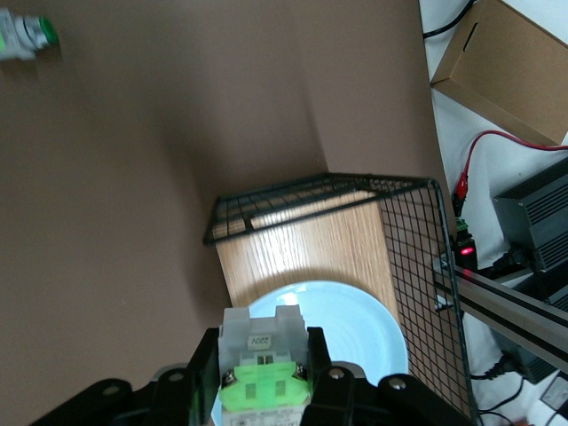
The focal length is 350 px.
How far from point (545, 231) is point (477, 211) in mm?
92

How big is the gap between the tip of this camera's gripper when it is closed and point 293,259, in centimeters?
15.2

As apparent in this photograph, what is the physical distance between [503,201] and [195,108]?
455mm

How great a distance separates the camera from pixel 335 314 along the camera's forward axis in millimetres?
321

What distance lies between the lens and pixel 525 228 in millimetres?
493

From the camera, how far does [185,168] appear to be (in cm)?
43.8

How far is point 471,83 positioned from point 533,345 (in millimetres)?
323

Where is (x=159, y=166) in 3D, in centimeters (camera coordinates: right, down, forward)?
(-16.0, -6.4, 43.2)

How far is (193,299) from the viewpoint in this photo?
46.5 centimetres

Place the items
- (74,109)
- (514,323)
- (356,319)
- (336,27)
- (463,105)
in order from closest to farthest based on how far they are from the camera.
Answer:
(356,319) < (514,323) < (74,109) < (336,27) < (463,105)

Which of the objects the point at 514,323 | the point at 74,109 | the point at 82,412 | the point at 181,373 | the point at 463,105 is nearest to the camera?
the point at 82,412

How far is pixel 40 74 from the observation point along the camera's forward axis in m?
0.395

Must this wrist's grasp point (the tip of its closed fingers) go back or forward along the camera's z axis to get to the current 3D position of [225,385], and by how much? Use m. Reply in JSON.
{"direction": "back", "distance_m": 0.031}

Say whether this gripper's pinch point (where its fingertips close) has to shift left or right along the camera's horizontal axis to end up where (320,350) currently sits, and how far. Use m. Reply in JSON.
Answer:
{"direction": "right", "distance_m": 0.024}

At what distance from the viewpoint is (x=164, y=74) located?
1.368 feet

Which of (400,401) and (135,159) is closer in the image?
(400,401)

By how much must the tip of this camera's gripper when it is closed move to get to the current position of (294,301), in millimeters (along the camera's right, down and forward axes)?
(17, 14, 146)

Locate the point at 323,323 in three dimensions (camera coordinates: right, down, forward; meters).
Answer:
(0.034, 0.100, 0.322)

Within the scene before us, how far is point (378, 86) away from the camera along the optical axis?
0.463 meters

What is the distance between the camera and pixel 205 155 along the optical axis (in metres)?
0.440

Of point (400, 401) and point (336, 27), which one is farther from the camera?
point (336, 27)

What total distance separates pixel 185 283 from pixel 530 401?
24.21 inches

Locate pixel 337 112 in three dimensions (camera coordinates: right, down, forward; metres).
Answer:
(0.068, -0.140, 0.459)

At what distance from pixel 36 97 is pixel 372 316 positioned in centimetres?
44.5

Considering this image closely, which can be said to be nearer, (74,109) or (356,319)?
(356,319)

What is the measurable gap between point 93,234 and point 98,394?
0.377 meters

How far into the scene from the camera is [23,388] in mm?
444
